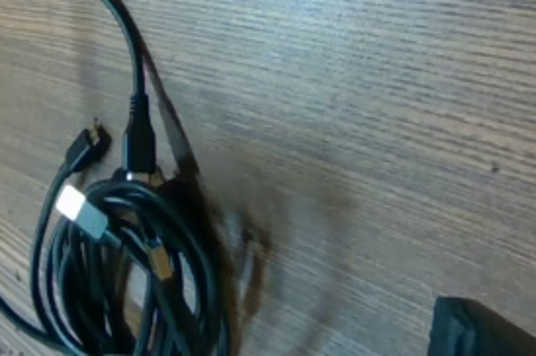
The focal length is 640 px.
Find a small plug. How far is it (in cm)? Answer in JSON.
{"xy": [90, 143], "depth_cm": 34.1}
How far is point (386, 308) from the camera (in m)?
0.234
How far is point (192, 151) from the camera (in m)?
0.296
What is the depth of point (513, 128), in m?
0.202
